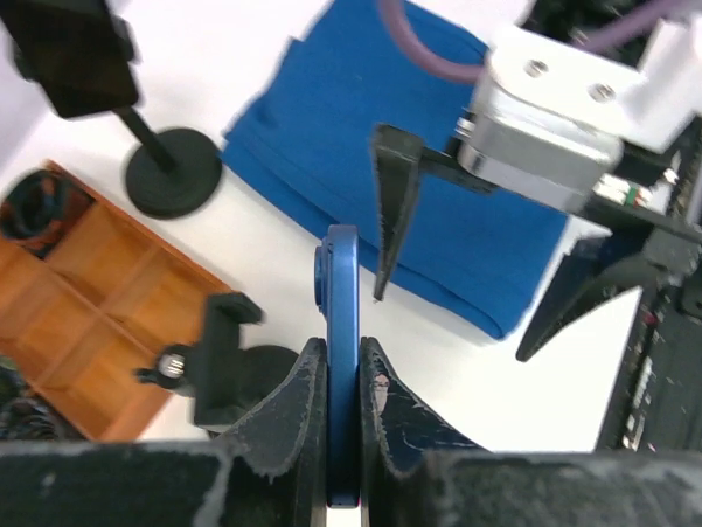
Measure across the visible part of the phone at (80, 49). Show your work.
Physical span ~ 7.7 cm
Edge pixels: (19, 61), (127, 40)
Span in the image = sqrt((127 - 19)**2 + (61 - 40)**2) = 110 px
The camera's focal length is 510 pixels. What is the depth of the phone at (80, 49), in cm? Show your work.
Depth = focal length * physical span / span in the image = 510 * 7.7 / 110 = 35.7 cm
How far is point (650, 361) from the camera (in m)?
0.451
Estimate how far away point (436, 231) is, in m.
0.487
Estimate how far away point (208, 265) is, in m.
0.525
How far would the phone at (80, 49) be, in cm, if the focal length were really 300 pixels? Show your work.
Depth = focal length * physical span / span in the image = 300 * 7.7 / 110 = 21.0 cm
